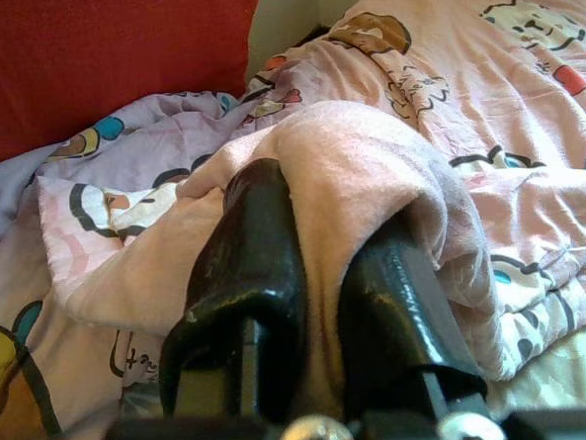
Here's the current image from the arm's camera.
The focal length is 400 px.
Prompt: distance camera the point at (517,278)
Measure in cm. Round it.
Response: 38

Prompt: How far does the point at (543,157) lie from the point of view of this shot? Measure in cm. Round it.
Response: 52

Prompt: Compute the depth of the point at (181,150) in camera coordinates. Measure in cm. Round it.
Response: 52

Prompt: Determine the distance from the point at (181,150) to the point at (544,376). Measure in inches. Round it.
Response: 18

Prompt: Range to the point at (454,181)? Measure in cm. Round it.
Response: 9

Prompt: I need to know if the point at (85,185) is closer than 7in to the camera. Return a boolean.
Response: false

